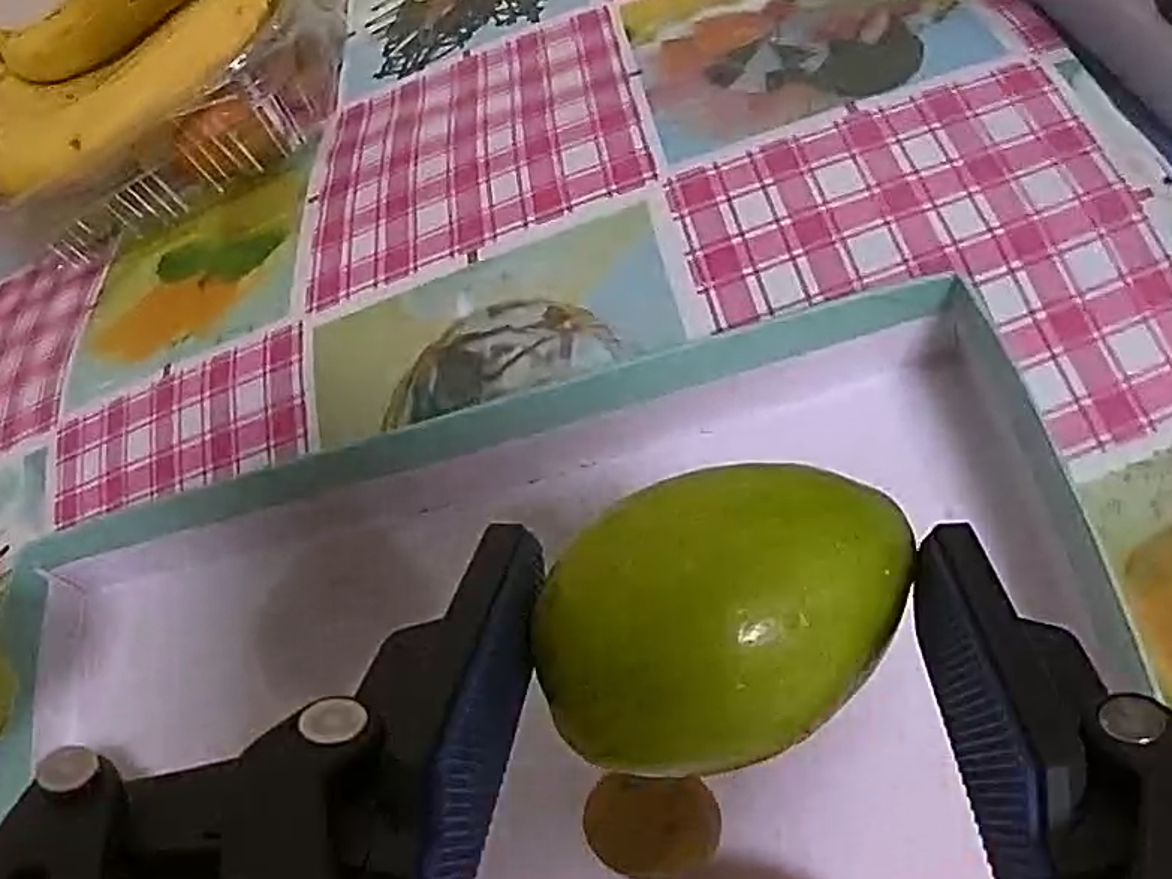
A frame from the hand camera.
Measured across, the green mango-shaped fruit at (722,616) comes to 0.046 m.
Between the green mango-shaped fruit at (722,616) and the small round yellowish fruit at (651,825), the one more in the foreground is the green mango-shaped fruit.
